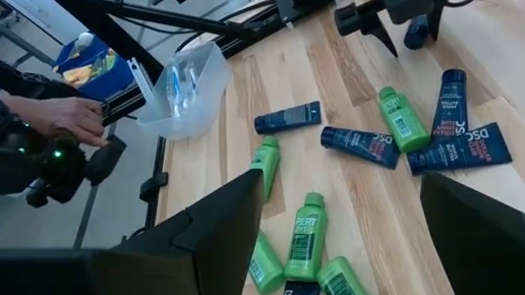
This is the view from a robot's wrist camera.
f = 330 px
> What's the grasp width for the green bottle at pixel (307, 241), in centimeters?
Looks like 3.6 centimeters.
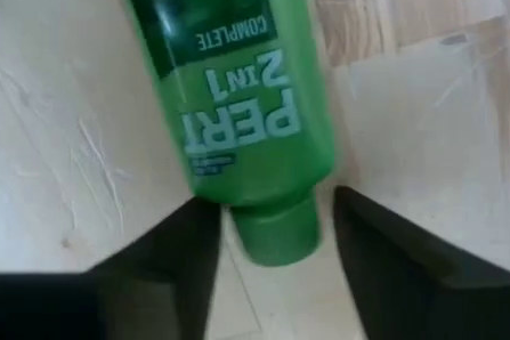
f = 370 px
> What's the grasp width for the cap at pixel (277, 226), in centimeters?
Looks like 2.0 centimeters.
